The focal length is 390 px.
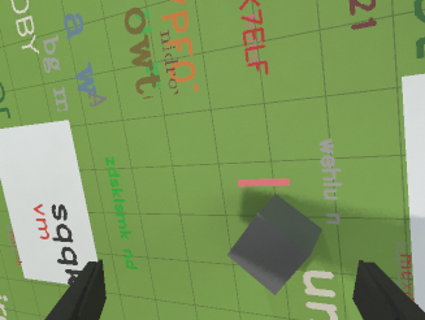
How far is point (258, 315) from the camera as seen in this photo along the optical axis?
0.21m

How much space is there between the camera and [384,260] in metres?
0.18

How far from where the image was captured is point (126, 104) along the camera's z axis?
0.712 ft

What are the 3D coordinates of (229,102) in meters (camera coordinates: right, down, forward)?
(0.008, -0.029, 0.191)

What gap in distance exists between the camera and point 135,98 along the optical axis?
21.3 cm

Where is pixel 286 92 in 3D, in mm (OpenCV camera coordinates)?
(34, -31, 178)

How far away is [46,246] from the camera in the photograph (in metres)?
0.27

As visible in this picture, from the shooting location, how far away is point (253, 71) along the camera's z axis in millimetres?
182

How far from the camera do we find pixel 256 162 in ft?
0.63

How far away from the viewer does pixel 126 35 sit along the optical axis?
0.21m

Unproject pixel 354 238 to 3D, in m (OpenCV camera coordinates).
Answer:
(0.065, 0.036, 0.180)

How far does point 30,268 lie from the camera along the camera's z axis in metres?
0.29
